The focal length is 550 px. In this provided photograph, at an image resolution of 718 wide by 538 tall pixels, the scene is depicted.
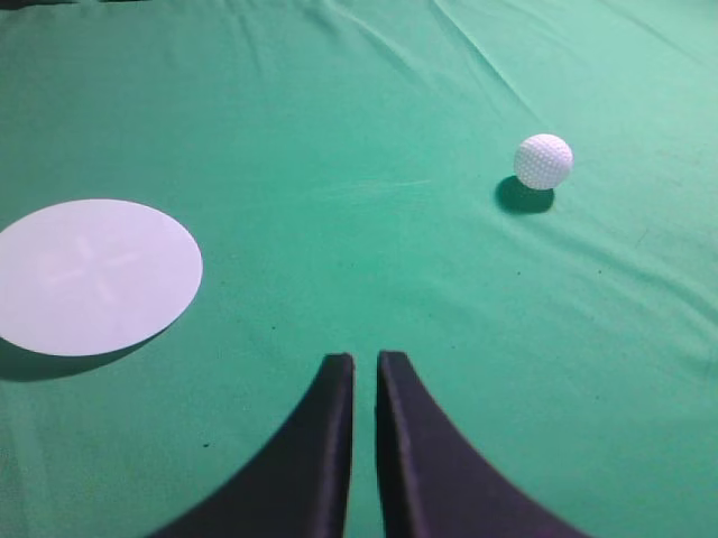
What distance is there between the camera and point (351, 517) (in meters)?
0.241

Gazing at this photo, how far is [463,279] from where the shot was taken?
1.123 feet

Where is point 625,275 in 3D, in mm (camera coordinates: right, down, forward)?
(169, 15, 353)

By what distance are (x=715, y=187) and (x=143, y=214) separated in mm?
415

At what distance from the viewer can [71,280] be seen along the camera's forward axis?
0.310m

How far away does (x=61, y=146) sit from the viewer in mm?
407

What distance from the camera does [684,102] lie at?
1.684 ft

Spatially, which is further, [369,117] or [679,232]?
[369,117]

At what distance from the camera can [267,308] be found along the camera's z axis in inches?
12.44

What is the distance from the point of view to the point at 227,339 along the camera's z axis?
0.983 ft

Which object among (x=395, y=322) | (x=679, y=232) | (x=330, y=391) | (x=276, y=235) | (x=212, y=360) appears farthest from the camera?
(x=679, y=232)

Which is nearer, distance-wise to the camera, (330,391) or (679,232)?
(330,391)

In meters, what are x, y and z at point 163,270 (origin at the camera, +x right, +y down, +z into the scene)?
(-0.115, 0.012, 0.325)

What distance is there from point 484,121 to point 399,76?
0.097m

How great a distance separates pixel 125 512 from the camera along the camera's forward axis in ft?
0.771

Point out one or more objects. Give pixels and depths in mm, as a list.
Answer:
- flat white disc [95,276]: 315 mm

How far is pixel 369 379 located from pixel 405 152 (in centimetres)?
20.6

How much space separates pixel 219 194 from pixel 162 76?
0.173 metres
